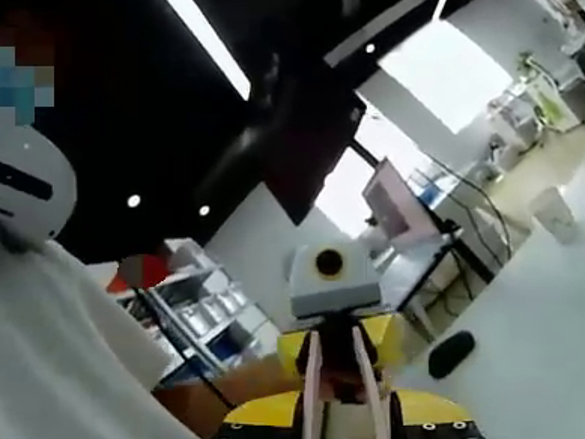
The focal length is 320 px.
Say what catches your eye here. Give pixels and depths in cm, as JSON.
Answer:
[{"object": "white table", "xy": [584, 369], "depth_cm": 20.0}]

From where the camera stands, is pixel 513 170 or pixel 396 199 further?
pixel 513 170

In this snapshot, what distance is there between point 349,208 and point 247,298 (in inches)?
74.70

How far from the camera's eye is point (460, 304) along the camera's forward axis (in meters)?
2.16

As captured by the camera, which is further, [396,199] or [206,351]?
[206,351]

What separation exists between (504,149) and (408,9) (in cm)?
249.9

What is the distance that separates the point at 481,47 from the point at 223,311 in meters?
5.25

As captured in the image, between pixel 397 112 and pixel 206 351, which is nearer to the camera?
pixel 206 351

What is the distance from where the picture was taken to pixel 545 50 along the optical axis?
3505mm

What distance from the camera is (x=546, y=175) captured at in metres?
2.38

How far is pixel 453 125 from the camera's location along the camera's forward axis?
13.868ft

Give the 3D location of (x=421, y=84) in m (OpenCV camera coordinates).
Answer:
(1.924, -2.154, 4.374)

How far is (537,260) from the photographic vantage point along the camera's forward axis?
0.45 metres

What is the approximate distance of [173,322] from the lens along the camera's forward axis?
6.359 feet

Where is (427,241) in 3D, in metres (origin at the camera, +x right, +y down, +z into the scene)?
(0.341, 0.053, 0.755)

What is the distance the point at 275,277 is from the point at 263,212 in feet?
3.14

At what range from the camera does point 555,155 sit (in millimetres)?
2477

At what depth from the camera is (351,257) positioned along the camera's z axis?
26.1 centimetres
